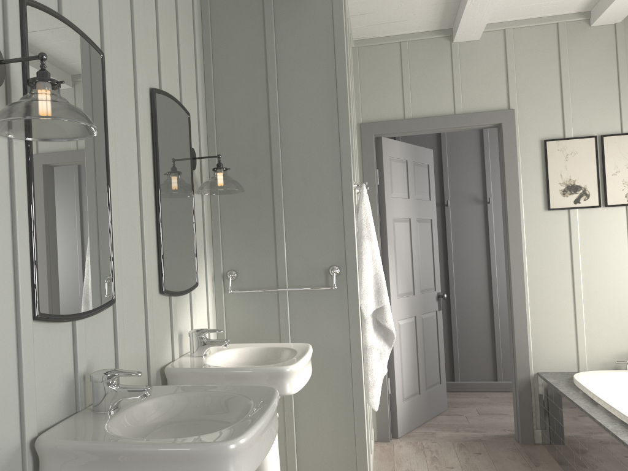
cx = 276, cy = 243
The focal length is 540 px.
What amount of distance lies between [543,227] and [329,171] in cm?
168

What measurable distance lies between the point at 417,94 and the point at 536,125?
31.1 inches

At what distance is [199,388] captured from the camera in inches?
69.9

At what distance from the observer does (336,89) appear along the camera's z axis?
2.78m

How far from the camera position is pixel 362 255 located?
9.24 feet

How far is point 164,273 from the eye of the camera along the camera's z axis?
2197mm

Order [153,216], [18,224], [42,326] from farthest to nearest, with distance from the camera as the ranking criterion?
1. [153,216]
2. [42,326]
3. [18,224]

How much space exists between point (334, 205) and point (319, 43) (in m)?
0.85

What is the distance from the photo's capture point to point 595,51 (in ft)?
11.5

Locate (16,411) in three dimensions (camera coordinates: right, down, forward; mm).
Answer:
(-627, 406, 1311)

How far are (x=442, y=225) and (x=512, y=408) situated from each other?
5.36 feet

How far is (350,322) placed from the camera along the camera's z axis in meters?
2.76

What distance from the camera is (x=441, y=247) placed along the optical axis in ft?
16.2

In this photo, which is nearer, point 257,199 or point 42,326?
point 42,326

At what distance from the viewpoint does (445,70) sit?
3.67 metres

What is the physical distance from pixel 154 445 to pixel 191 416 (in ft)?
1.48

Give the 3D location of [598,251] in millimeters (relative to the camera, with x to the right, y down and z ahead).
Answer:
(2071, 46, 3477)

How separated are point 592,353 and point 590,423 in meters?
0.99

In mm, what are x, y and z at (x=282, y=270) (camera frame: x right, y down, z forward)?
(33, 136, 2821)

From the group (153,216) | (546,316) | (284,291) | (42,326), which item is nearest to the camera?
(42,326)

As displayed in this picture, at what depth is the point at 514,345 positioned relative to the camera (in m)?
3.55

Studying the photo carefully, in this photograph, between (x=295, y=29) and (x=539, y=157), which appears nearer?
(x=295, y=29)

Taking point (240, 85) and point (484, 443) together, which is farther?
point (484, 443)
